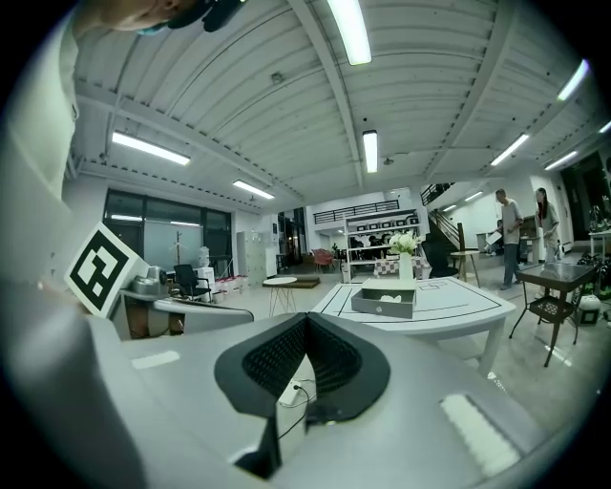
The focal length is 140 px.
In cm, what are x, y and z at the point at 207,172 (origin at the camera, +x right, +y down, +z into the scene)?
(-207.6, -144.3, 248.3)

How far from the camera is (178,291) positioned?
2.060 meters

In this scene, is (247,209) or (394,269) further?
(247,209)

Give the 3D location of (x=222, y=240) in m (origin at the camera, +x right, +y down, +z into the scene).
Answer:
(-2.647, -0.041, 4.146)

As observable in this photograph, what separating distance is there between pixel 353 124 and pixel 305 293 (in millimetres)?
3485

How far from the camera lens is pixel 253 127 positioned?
164.6 centimetres

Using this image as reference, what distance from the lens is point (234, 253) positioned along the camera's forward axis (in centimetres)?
423.5

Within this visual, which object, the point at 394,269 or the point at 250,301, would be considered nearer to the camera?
the point at 394,269

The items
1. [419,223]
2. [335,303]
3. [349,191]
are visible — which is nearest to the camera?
[335,303]

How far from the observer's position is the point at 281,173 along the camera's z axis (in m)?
3.022

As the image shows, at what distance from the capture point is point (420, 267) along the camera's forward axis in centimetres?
189.4

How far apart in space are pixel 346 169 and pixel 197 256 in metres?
4.423

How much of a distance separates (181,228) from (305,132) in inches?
146.94

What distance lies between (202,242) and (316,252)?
3.790m

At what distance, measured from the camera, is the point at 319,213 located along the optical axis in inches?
214.82

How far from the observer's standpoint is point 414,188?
125.31 inches

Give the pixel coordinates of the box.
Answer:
(384, 301)

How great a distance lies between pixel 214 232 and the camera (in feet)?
12.835
